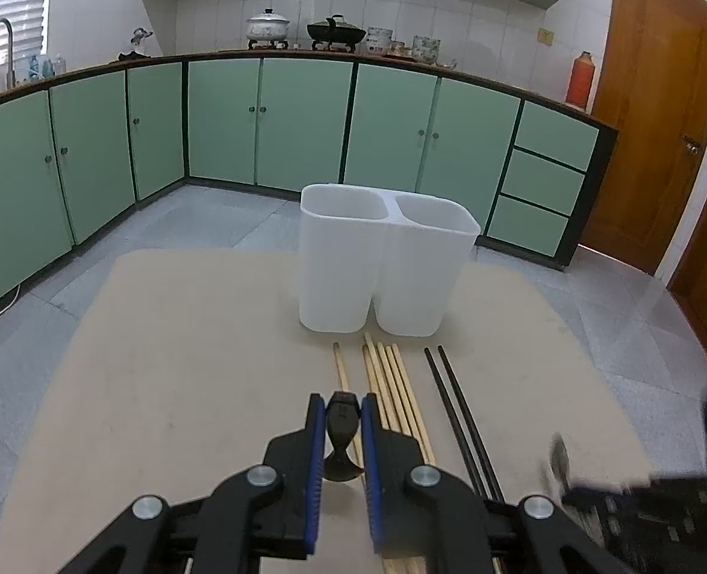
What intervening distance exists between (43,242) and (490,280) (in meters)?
1.528

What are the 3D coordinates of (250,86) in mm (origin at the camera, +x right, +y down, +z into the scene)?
(-503, -1015, 1604)

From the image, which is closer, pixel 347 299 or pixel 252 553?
pixel 252 553

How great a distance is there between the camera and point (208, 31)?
76.70 inches

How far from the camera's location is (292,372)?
0.305m

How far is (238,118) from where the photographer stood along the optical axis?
67.49 inches

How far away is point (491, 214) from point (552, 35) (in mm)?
1181

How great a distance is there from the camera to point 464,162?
5.088 feet

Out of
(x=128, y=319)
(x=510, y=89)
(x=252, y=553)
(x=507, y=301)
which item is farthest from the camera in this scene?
(x=510, y=89)

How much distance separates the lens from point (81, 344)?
0.939 ft

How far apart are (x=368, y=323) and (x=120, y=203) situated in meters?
1.646

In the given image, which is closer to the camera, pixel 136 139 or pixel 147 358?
pixel 147 358

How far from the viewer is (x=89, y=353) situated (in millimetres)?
280

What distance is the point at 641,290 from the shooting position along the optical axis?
172.8cm

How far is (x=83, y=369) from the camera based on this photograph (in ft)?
0.864

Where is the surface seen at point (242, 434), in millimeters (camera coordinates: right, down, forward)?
(-82, 107, 247)

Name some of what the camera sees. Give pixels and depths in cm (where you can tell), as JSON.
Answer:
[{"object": "small black utensil", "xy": [340, 457]}, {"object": "beige table", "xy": [159, 374], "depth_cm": 27.8}, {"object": "white two-compartment holder", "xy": [389, 259], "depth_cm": 30.8}]

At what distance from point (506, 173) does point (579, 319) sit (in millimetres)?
715
